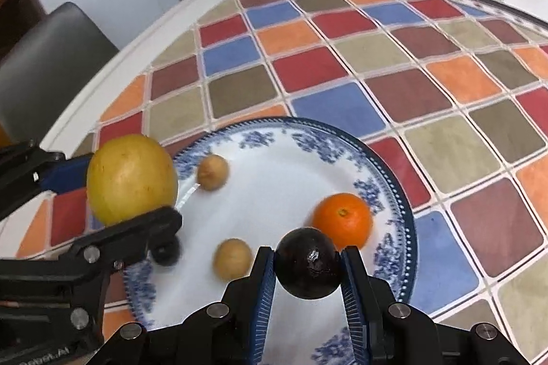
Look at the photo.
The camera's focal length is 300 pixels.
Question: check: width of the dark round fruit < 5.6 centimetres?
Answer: yes

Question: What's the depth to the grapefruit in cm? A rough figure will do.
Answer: 11

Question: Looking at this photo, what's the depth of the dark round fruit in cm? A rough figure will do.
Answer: 10

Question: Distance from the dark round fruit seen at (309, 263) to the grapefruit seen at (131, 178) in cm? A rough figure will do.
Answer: 8

